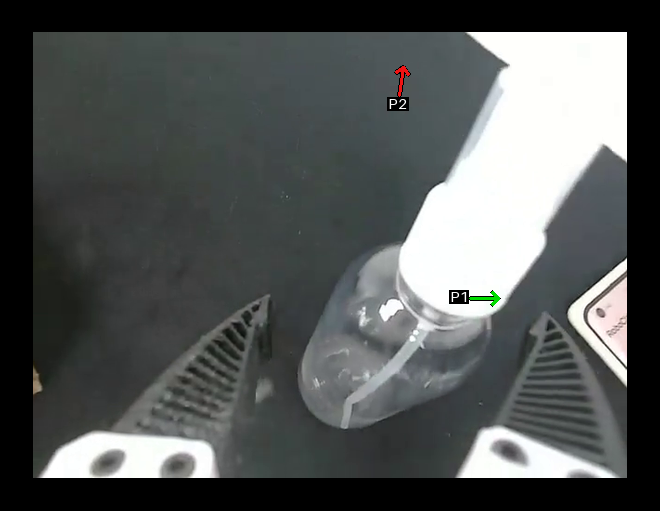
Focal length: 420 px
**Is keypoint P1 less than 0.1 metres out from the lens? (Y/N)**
Y

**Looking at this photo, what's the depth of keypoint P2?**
~0.289 metres

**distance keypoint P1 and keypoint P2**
~0.251 metres

